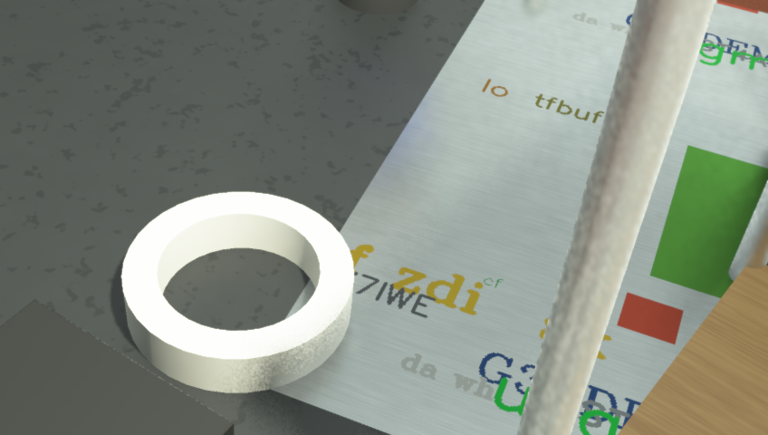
Which is closer to the camera if you compare the point at (625, 420) and the point at (683, 66)?
Should be the point at (683, 66).
The point at (739, 285) — depth? A rough figure will do.
The depth is 53 cm.
From where this photo was taken, how far away is the point at (608, 335)? A rough figure will do.
I'd estimate 52 cm.
Depth of the point at (153, 403) from the viewer? A rough figure will do.
The point at (153, 403) sits about 41 cm away.
What's the depth of the point at (457, 169) in this frame? A rough figure will do.
Somewhere near 60 cm.
Check: the point at (713, 179) nearer than 80 cm to camera?
yes
